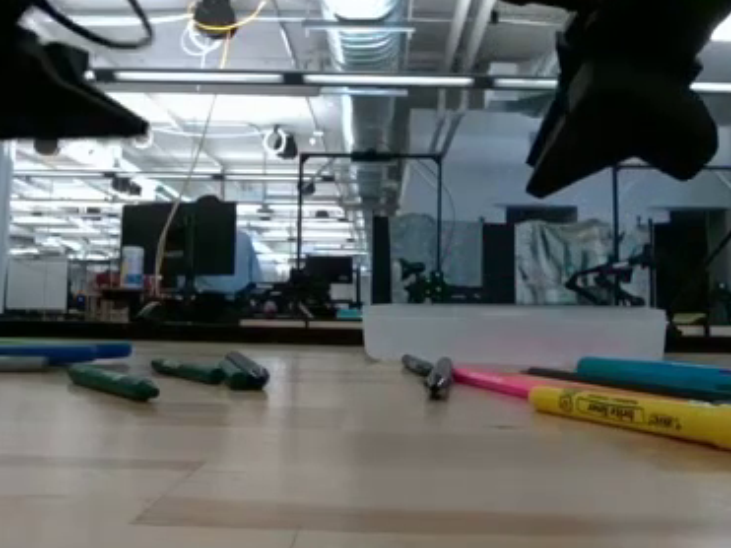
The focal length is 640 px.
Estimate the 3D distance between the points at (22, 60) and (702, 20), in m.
0.358
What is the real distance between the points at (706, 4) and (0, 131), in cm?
37.7
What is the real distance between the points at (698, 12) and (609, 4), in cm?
3.9
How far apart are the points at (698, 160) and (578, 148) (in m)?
0.082
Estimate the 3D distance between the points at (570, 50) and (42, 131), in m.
0.316
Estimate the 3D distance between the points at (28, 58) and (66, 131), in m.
0.046
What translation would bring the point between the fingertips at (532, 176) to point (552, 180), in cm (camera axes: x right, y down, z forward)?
0.4, 0.5, -2.7
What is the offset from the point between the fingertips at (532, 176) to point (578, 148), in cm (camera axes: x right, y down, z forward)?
1.3, -0.9, -4.6
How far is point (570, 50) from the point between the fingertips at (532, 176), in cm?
7.4
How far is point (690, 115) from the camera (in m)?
0.259
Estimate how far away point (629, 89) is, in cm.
25.6
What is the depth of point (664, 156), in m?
0.267
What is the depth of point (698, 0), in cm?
28.9
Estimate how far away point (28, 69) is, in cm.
37.7
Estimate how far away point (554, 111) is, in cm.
38.0
